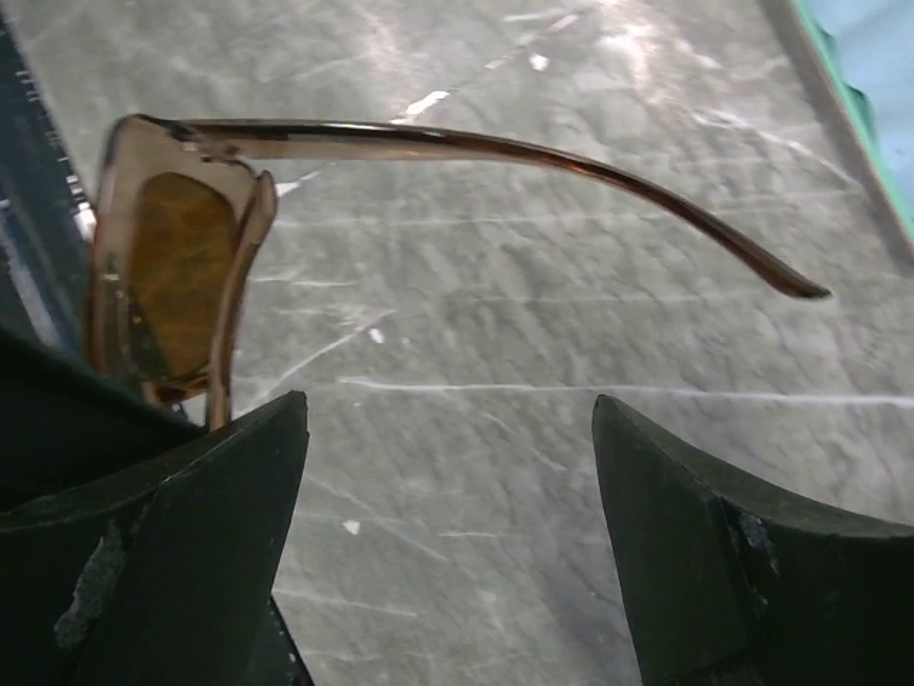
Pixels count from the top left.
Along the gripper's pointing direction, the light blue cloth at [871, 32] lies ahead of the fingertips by 12 centimeters.
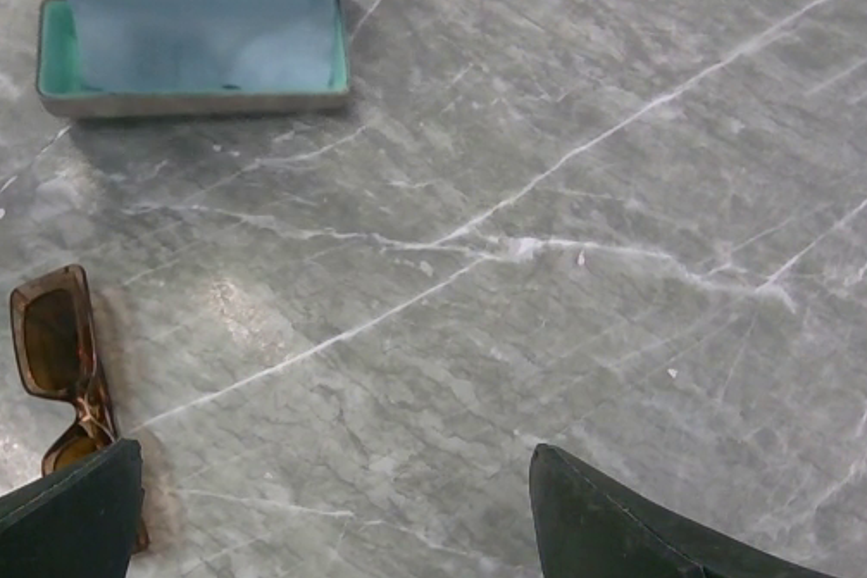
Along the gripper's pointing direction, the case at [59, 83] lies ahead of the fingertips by 26 centimeters.
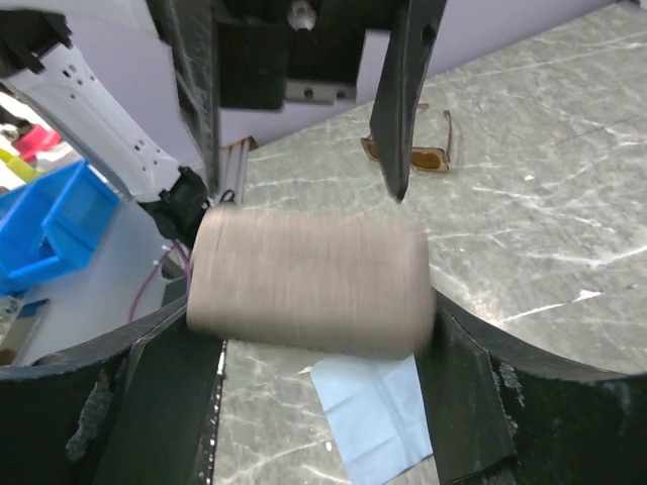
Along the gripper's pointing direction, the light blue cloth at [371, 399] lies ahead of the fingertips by 5 centimeters.
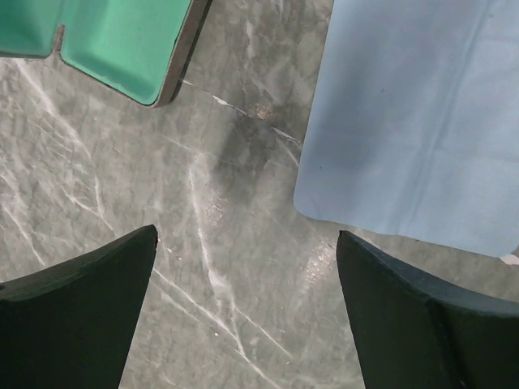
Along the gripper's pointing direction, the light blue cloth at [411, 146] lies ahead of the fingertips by 5 centimeters.
